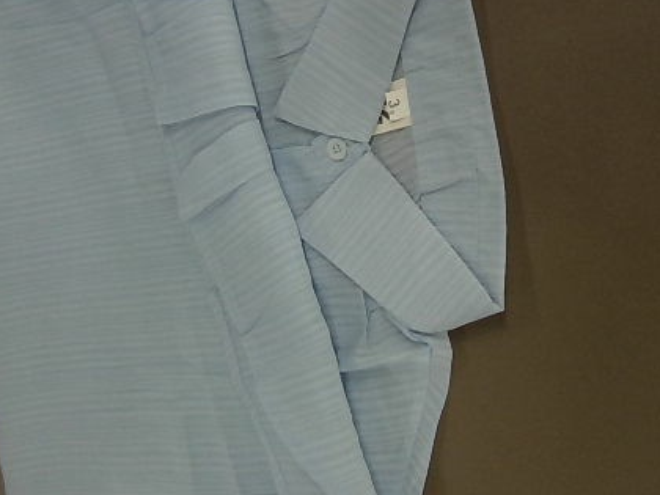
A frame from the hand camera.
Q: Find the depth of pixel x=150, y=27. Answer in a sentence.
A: From the viewpoint of this photo, pixel x=150, y=27 is 43.8 centimeters away.
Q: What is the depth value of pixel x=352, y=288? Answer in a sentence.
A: From the lens, pixel x=352, y=288 is about 39.9 centimeters away.
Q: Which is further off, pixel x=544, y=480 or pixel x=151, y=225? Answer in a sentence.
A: Of the pair pixel x=544, y=480 and pixel x=151, y=225, the one farther out is pixel x=151, y=225.
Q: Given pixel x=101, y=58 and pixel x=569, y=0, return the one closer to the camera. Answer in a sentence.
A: Between pixel x=101, y=58 and pixel x=569, y=0, the lens is nearest to pixel x=569, y=0.
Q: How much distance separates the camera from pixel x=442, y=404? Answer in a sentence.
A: The estimated depth of pixel x=442, y=404 from the camera is 38.3 centimeters.
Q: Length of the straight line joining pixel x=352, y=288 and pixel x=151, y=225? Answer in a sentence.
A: From pixel x=352, y=288 to pixel x=151, y=225 it is 13.9 centimeters.
